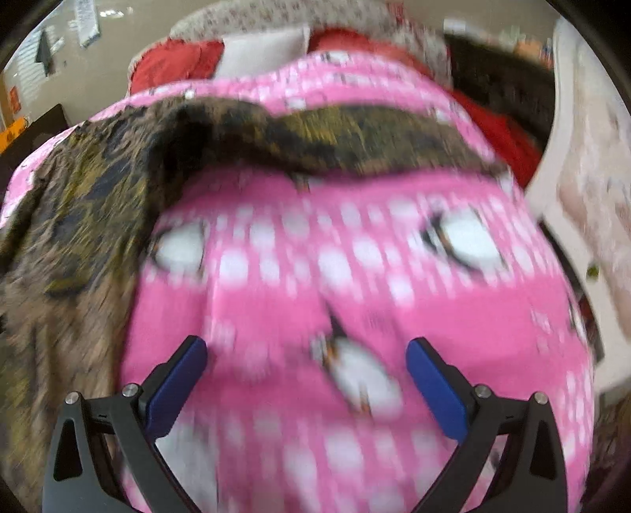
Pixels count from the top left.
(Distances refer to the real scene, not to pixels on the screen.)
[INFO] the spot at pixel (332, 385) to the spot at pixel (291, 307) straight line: 4.4 cm
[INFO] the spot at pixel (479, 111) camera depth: 33.7 cm
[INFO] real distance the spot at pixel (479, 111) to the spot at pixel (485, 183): 40.5 cm
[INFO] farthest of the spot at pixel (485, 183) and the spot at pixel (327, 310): The spot at pixel (485, 183)
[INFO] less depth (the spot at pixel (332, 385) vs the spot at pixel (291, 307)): The spot at pixel (332, 385)
